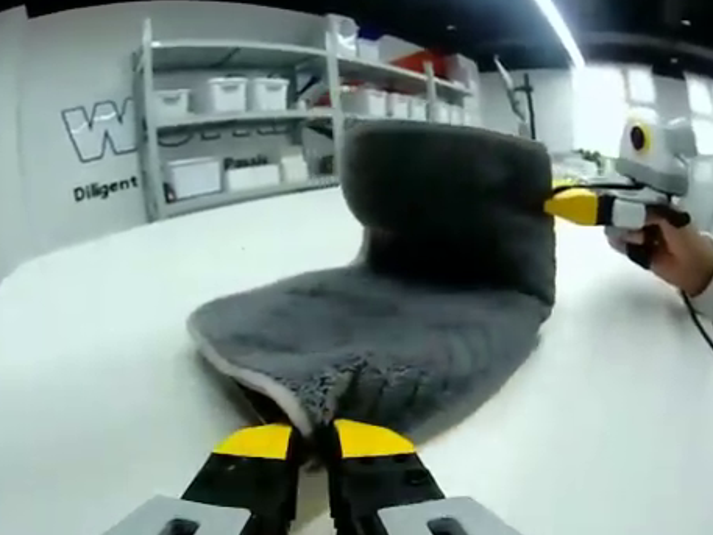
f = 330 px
**From this vantage point, how far off is the surface at (451, 11) in feet? Roughly is fine.**
About 10 ft

**Depth of the surface at (130, 109) from the viewer in feet? Roughly is fine.**
About 6 ft

**What depth does the camera see the surface at (297, 103) at in feet? Roughly is fine.**
About 9 ft

**Which is farther away in this picture, the surface at (537, 272) or the surface at (83, 400)?**
The surface at (537, 272)

**How far into the scene is the surface at (233, 116), counting from the camera in feet? Roughly is fine.**
About 6 ft

**Length of the straight line joining the grey towel @ (395, 325) and the white table @ (38, 387) in feet? Roughly is fine.**
About 1 ft

**What's the camera depth reading for the surface at (515, 64) in feet? Roughly is fine.**
About 14 ft

